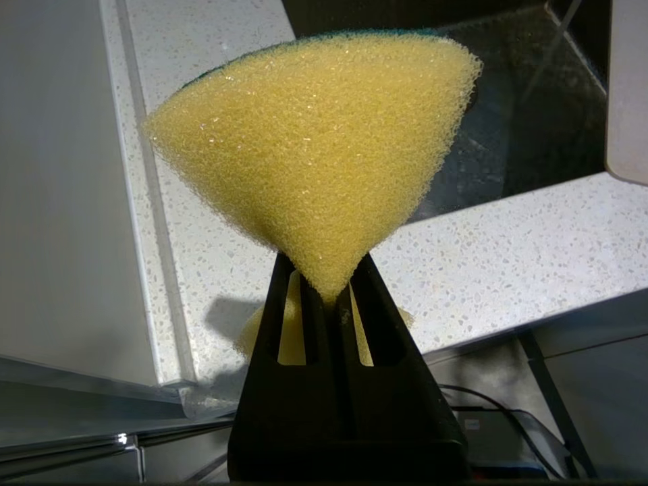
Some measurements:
In the real scene, the spot at pixel column 480, row 42 and the spot at pixel column 174, row 314 are separated by seventy centimetres, point to point.
In the real scene, the spot at pixel column 507, row 22 and the spot at pixel column 534, row 196 are separated by fifty-four centimetres, point to point.
In the real scene, the spot at pixel column 75, row 253 and the spot at pixel column 208, row 235 are separated by fifteen centimetres, point to point.
